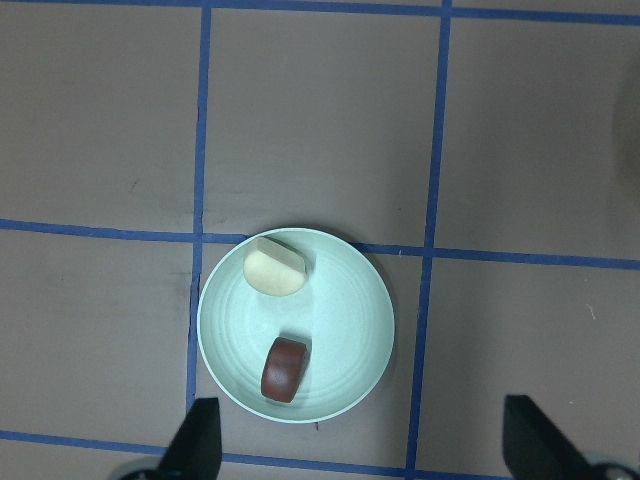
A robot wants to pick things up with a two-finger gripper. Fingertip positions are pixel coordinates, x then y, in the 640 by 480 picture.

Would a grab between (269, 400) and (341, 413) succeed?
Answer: No

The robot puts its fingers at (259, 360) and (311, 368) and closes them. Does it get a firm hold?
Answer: Yes

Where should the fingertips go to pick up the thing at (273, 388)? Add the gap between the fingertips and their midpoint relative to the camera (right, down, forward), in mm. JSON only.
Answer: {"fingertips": [[258, 358], [312, 372]], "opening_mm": 59, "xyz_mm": [-41, 133, 484]}

